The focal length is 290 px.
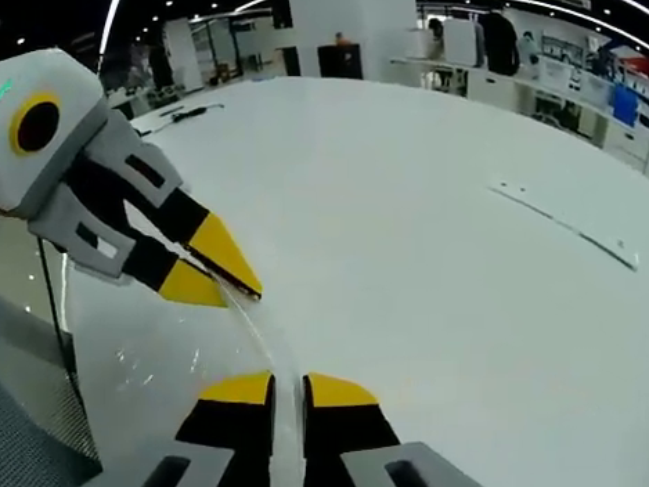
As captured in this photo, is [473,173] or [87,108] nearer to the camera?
[87,108]

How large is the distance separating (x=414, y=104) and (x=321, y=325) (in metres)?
0.773

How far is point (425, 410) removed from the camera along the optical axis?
179 millimetres

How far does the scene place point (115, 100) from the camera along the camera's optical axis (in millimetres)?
3748

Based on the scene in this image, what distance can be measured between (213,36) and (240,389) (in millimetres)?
6872

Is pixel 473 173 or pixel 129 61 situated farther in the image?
pixel 129 61

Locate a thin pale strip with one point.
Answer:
(563, 223)

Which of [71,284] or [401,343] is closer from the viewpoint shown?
[401,343]

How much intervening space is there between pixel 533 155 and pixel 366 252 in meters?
0.484

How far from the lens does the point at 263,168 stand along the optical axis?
1.627 feet

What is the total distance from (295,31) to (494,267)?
3183mm

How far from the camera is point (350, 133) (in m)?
0.598

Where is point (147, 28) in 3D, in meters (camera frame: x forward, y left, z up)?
(4.010, 3.535, 4.510)

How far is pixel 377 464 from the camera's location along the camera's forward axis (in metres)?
0.050

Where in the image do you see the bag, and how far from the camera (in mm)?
(255, 331), 242 mm

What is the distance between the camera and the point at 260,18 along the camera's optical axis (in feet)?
15.353

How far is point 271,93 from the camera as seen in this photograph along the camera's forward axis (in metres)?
1.072

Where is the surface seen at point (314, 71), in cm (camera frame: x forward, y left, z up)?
(261.0, 5.4, 174.5)

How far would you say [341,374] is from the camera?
0.209 m
